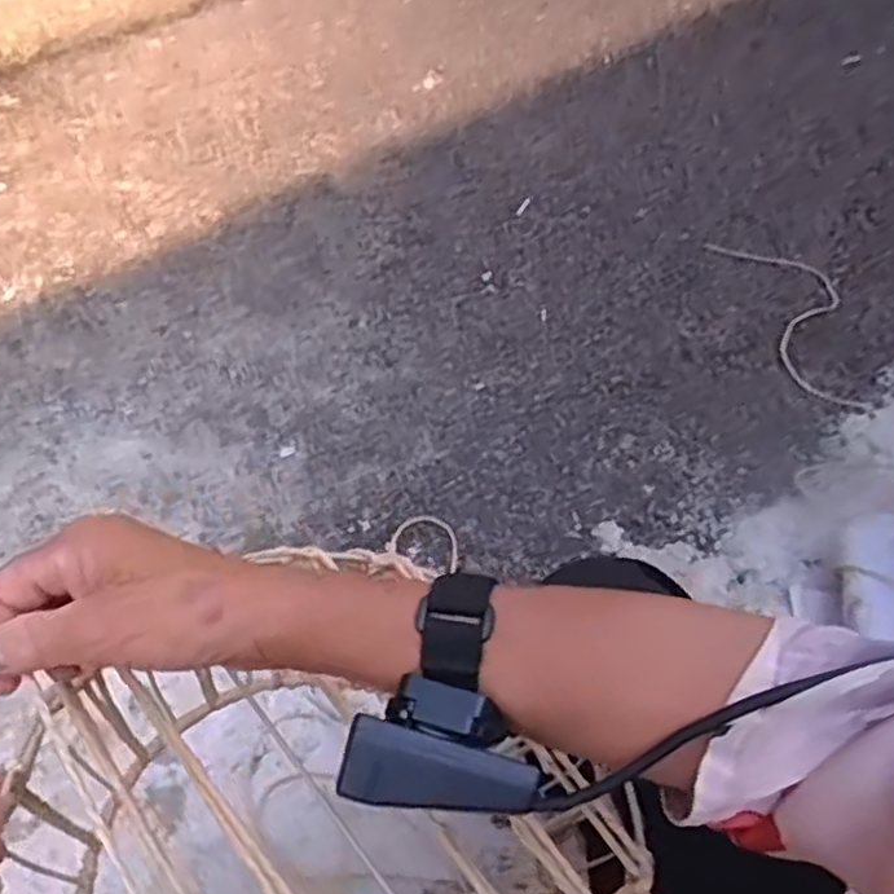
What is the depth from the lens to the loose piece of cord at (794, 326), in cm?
131.0
